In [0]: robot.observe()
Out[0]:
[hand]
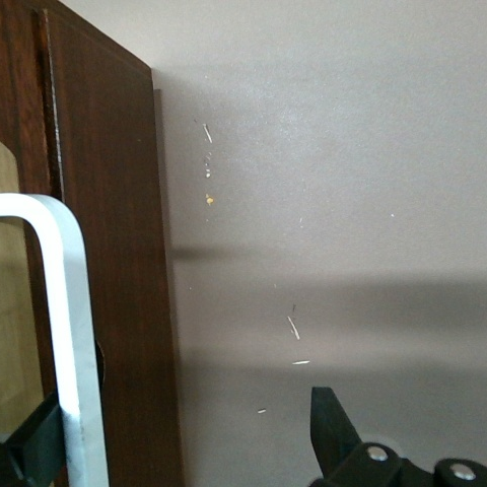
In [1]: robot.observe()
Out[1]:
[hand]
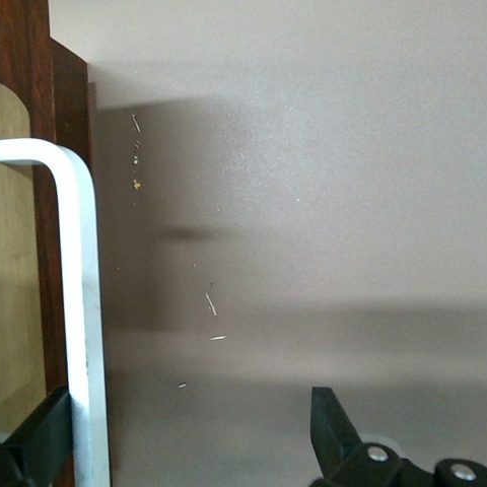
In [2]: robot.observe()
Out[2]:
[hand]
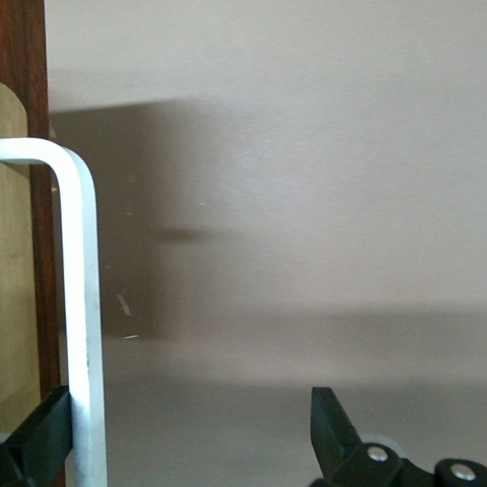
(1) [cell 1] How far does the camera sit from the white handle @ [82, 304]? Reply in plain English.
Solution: Along the camera's viewing axis, the white handle @ [82, 304] is 133 mm out.
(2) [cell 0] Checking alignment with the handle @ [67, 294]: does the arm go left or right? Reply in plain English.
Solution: To center on the handle @ [67, 294], the arm must translate left.
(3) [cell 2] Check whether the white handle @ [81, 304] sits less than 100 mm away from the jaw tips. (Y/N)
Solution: Y.
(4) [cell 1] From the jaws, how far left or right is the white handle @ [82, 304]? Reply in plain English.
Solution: The TCP must translate sideways to align with the white handle @ [82, 304], by 37 mm to the left.
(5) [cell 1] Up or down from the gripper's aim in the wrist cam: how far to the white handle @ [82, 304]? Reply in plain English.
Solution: To line the gripper up with the white handle @ [82, 304] in its own frame, it must move 45 mm up.
